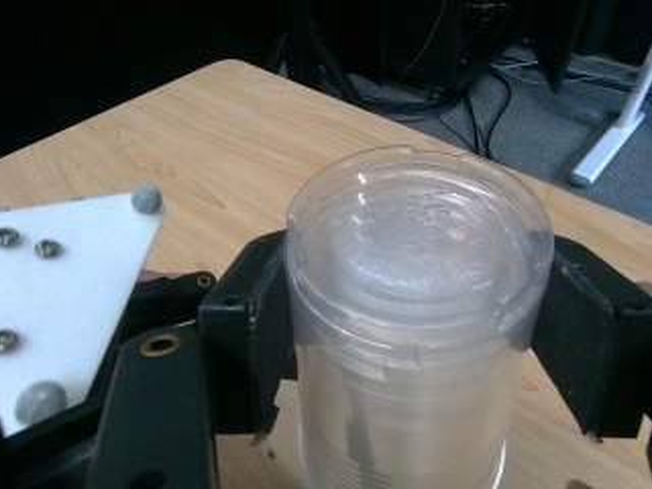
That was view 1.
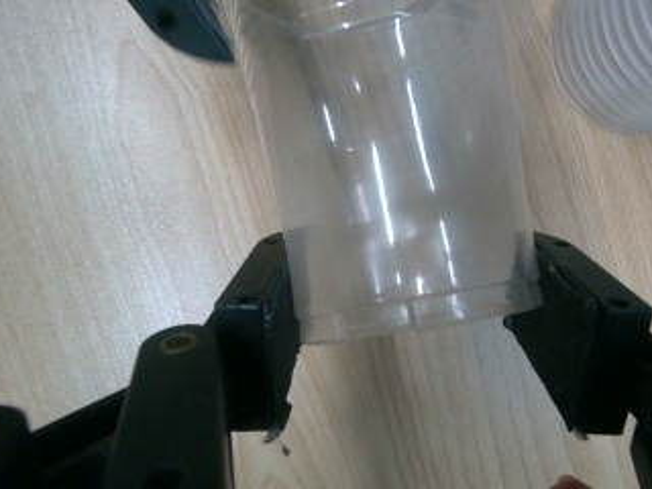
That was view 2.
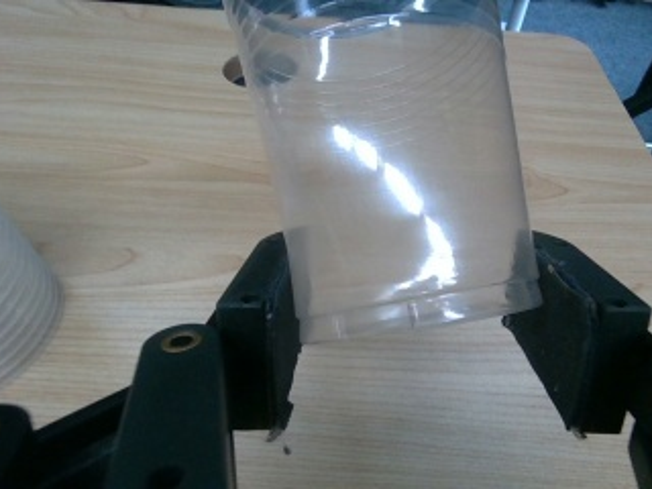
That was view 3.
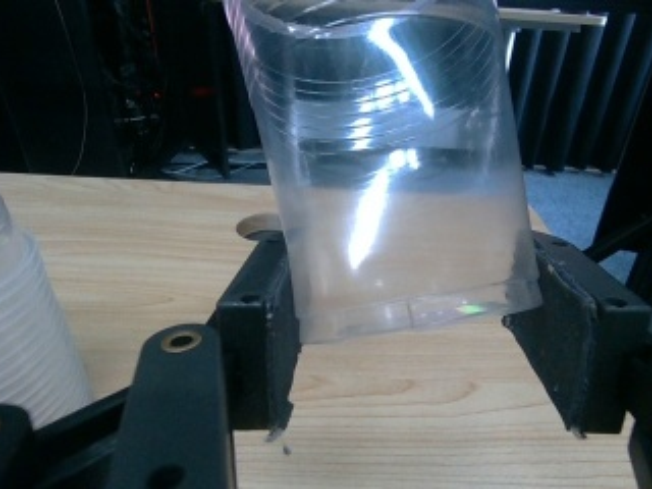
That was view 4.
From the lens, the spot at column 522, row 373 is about 23.8 cm away.
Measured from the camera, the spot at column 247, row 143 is 225.7 cm away.
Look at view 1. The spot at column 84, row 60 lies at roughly 98.2 cm from the camera.
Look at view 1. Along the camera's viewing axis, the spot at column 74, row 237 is 10.1 cm out.
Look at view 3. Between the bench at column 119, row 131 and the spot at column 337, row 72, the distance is 22.9 cm.
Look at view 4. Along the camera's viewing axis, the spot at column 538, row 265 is 8.3 cm out.
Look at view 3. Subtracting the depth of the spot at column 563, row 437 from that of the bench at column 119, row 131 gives 11.5 cm.
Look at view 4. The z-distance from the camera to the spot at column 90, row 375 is 24.1 cm.
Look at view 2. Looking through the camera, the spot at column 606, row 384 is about 6.8 cm away.
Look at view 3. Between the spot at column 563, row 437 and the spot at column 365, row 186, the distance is 13.4 cm.
